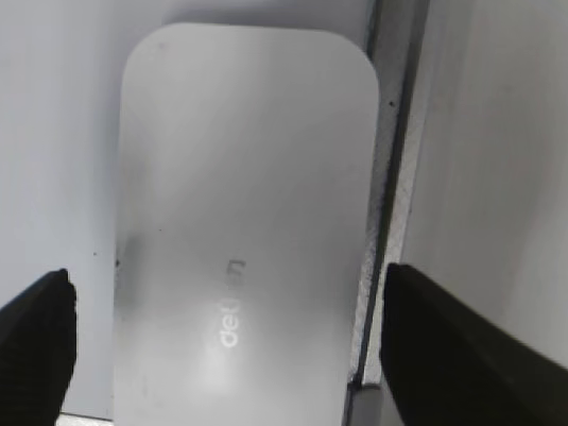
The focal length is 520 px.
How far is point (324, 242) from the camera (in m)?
0.14
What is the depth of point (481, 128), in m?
0.16
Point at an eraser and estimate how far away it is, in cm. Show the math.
Location: (245, 244)
Edge pixels: (118, 244), (362, 250)
Size in the image = sqrt((362 - 118)^2 + (250 - 244)^2) = 244 px
Actual size: about 6.4 cm
Depth = focal length * actual size / size in the image = 520 * 6.4 / 244 = 13.6 cm
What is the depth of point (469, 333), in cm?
8.8
